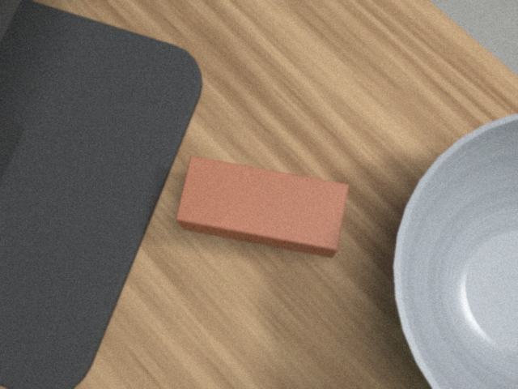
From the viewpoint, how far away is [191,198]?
30.9 centimetres

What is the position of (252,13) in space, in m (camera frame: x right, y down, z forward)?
(-0.004, -0.117, 0.370)

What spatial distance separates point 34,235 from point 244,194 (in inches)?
4.90

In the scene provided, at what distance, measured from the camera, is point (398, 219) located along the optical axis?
334 mm

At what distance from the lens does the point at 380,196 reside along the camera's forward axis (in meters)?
0.338

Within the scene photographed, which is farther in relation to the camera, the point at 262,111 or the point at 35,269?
the point at 262,111

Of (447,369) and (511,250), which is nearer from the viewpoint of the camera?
(447,369)

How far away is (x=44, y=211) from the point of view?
330mm

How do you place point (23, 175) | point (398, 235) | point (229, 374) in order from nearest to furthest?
point (398, 235) → point (229, 374) → point (23, 175)

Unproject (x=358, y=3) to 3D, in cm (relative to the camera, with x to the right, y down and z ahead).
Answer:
(6.5, -12.3, 37.0)

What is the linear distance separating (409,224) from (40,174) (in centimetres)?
21.2

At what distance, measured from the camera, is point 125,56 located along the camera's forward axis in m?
0.354

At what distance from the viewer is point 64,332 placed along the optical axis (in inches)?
12.34

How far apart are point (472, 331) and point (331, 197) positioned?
4.22 inches

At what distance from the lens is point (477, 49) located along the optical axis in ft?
1.181

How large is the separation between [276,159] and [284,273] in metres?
0.069

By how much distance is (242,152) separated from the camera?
34.7 centimetres

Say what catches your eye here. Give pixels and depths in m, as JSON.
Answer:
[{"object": "block", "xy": [262, 207], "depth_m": 0.307}]
